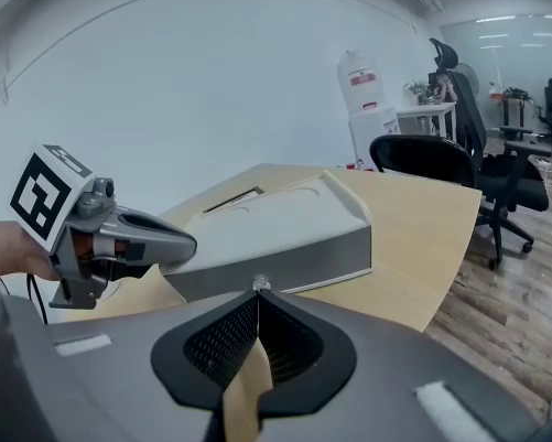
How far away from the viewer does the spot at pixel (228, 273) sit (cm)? I'd say 17 centimetres.
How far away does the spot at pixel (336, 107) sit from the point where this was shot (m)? It's roughly 1.12 metres from the lens.
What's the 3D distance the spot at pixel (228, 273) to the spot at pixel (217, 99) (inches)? 38 inches
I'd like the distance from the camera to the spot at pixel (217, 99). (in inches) Approximately 30 inches.
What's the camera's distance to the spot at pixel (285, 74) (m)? Depth: 0.87 metres.
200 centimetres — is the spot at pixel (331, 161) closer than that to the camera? yes
